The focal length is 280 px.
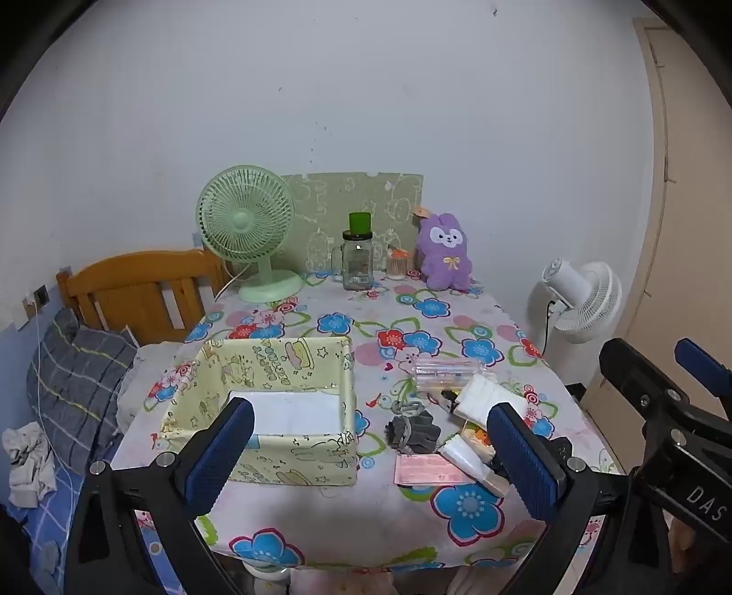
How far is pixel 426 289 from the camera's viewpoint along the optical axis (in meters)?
0.703

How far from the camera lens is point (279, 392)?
375mm

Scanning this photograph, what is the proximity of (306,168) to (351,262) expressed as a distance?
0.959 feet

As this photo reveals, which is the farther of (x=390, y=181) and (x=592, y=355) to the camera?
(x=592, y=355)

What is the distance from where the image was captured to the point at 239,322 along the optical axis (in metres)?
0.564

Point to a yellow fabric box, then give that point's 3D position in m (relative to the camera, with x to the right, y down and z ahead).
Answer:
(275, 361), at (-0.123, 0.054, 0.352)

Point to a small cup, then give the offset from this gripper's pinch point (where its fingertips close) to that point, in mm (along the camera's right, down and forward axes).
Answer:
[396,267], offset (74, -174, 610)

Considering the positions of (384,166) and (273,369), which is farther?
(384,166)

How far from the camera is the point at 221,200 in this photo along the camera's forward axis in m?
0.473

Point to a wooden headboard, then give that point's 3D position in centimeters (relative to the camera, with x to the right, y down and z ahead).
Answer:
[137, 292], at (-81.3, -9.6, 74.2)

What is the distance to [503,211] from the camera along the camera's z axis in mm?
746

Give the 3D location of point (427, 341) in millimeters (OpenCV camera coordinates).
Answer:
(108, 39, 513)

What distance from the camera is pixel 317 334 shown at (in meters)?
0.529

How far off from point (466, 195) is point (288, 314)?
1.923ft

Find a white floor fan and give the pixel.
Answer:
[580, 301]

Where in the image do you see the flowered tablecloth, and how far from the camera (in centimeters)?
[320,517], 23.6 centimeters

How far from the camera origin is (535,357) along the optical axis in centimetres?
46.3

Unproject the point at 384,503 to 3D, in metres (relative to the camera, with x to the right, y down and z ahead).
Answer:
(0.017, 0.195, 0.253)

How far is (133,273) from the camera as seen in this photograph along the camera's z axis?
27.81 inches

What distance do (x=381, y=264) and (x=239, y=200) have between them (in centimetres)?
45.2

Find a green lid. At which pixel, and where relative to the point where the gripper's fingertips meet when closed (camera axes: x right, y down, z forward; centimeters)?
(360,224), offset (-2.0, -25.5, 49.2)

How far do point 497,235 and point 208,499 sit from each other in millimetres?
910

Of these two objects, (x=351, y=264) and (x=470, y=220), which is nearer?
(x=351, y=264)
